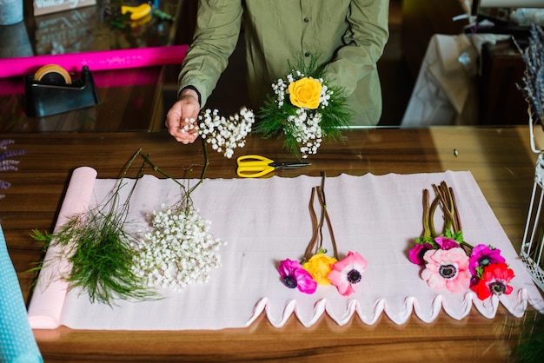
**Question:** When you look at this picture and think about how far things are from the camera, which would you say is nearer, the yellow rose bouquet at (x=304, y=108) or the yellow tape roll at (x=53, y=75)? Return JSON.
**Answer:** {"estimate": "yellow rose bouquet"}

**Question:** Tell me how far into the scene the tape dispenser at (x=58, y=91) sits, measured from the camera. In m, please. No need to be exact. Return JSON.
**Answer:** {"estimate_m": 2.4}

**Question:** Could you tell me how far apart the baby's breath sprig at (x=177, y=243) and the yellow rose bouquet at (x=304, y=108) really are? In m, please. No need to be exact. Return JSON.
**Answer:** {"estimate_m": 0.4}

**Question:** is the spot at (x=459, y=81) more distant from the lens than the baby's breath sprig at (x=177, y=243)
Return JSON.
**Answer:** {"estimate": true}

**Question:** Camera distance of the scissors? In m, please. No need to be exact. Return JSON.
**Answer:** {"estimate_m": 2.1}

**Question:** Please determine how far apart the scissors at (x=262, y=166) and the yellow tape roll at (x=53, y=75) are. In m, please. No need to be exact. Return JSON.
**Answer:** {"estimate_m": 0.7}

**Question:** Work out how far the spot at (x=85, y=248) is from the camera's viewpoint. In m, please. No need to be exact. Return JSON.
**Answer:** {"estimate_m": 1.9}

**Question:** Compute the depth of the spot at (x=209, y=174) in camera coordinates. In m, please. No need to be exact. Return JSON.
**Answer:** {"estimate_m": 2.1}

